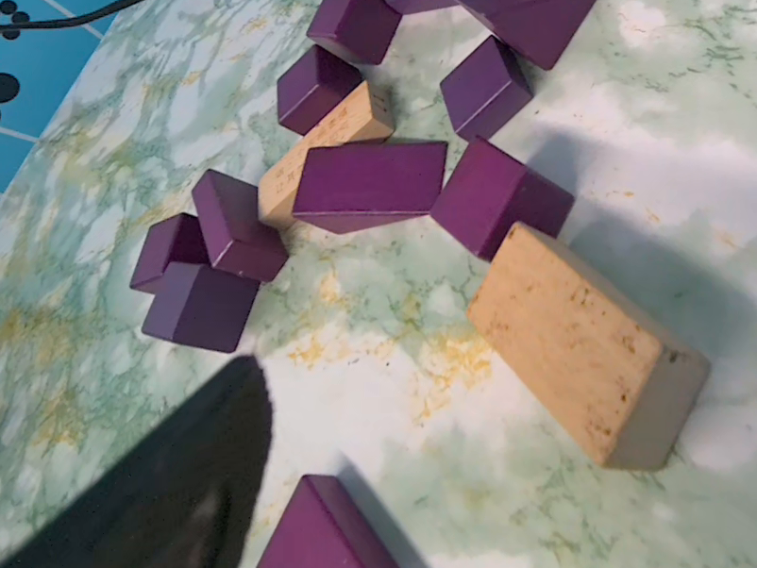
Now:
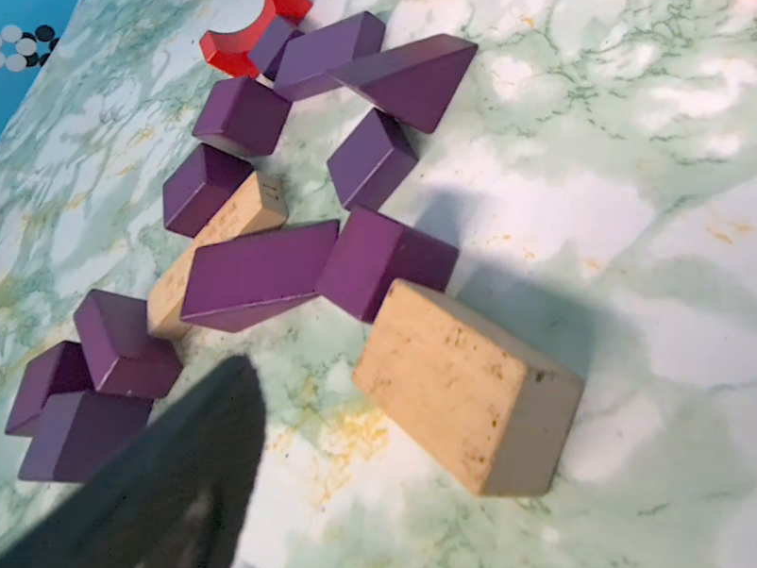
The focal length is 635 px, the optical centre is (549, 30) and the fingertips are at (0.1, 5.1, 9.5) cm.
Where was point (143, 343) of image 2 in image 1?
[254, 229]
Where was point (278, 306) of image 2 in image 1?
[385, 218]
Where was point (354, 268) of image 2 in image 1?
[472, 202]
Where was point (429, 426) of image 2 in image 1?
[550, 383]
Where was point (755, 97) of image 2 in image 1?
out of view
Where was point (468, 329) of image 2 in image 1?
[595, 291]
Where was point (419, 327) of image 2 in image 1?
[541, 278]
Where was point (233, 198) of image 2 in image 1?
[344, 104]
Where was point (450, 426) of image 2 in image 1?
[573, 389]
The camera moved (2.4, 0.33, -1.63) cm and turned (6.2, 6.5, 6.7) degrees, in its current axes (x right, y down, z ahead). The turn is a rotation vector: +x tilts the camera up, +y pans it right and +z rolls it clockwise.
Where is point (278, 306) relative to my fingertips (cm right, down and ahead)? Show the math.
Same point in image 1: (385, 218)
Lens distortion: small
Without the rotation = (385, 218) rotated by (-6.2, -6.5, -6.7) degrees = (326, 328)
Shift in x = 326 − 278 = 48 px
Pixels from centre = 326 − 549 = -223 px
Depth = (focal length × move right − pixels from centre × move ahead) / shift = (635 × 2.4 − (-223) × (-1.63)) / 48 = (1524 − 363.49) / 48 = 1160.51 / 48 = 24.2 cm
Right of the camera ≈ -10.4 cm
Down from the camera ≈ 9.9 cm
Offset = (right, down, depth) − fingertips = (-10.4, 9.9, 24.2) − (0.1, 5.1, 9.5) = (-10.5, 4.8, 14.7) cm
Would the fingertips close on that exact spot? no
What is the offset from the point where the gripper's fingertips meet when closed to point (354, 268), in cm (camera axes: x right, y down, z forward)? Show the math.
Same point in image 1: (472, 202)
Lens distortion: small
Without the rotation = (472, 202) rotated by (-6.2, -6.5, -6.7) degrees = (419, 295)
Shift in x = 419 − 354 = 65 px
Pixels from centre = 419 − 549 = -130 px
Depth = (focal length × move right − pixels from centre × move ahead) / shift = (635 × 2.4 − (-130) × (-1.63)) / 65 = (1524 − 211.9) / 65 = 1312.1 / 65 = 20.2 cm
Right of the camera ≈ -6.3 cm
Down from the camera ≈ 7.1 cm
Offset = (right, down, depth) − fingertips = (-6.3, 7.1, 20.2) − (0.1, 5.1, 9.5) = (-6.4, 2.0, 10.7) cm
Would the fingertips close on that exact spot? no
